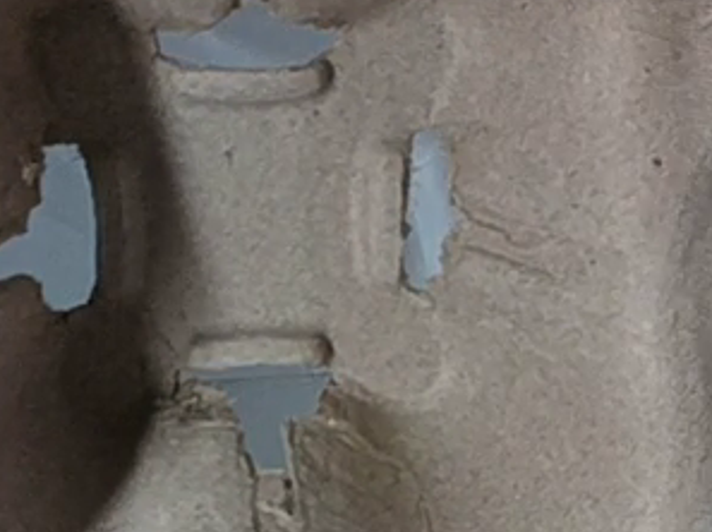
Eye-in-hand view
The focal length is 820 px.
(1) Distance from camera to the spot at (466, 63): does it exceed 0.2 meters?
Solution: No.
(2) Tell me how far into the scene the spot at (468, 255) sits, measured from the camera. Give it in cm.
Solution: About 10 centimeters.
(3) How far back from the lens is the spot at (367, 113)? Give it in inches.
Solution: About 4 inches.
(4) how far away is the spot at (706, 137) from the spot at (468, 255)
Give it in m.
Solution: About 0.04 meters.
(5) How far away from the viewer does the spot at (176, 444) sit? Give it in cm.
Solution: About 10 centimeters.
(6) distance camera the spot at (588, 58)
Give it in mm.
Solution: About 80 millimeters.
